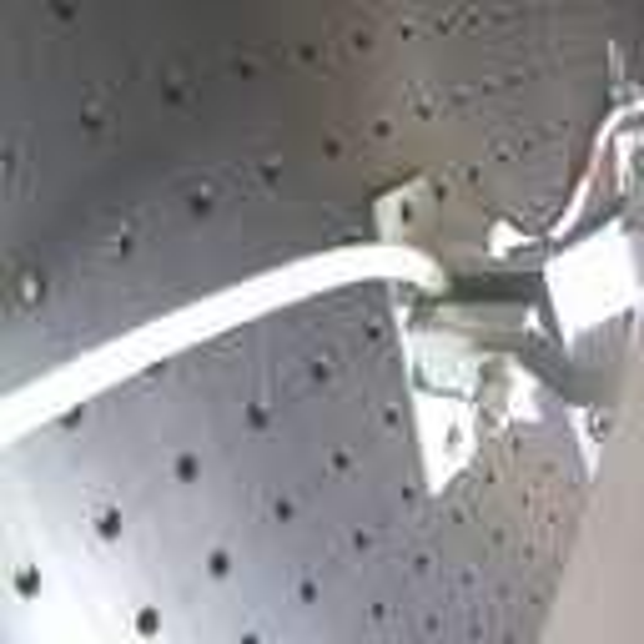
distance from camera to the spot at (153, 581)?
5.1in.
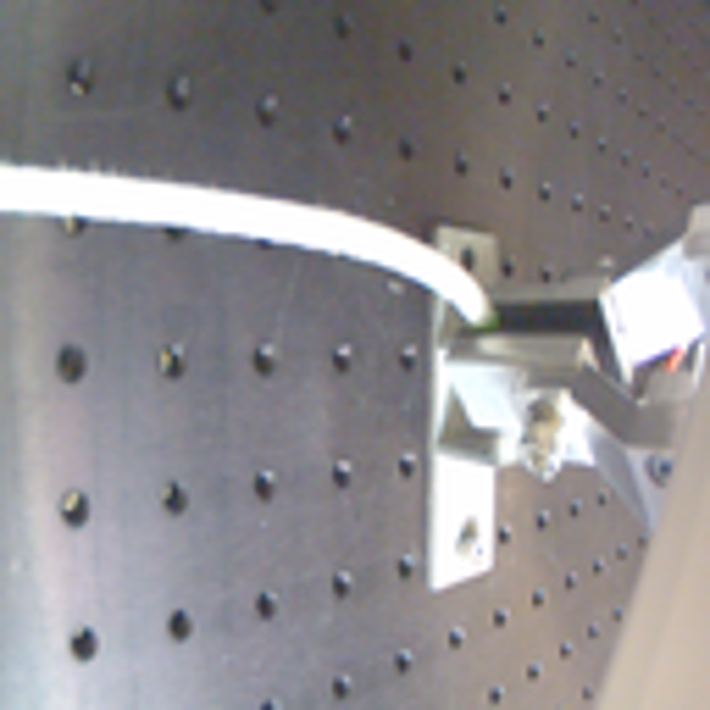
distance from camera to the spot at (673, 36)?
11.9in.
